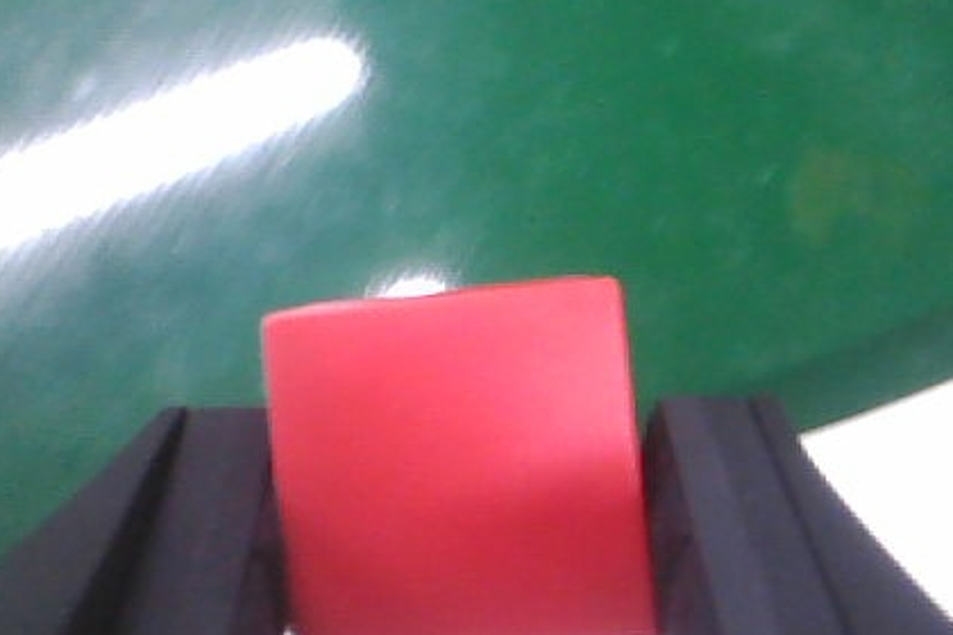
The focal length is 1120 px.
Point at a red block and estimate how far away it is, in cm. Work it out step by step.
Location: (457, 450)
Edges: (278, 494), (637, 456)
Apparent size = √((637 − 278)² + (494 − 456)²) = 361 px
Real size ≈ 3.4 cm
Depth = focal length × real size ÷ apparent size = 1120 × 3.4 ÷ 361 = 10.5 cm
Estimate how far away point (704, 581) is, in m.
0.086
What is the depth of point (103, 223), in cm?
39.4
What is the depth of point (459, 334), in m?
0.106
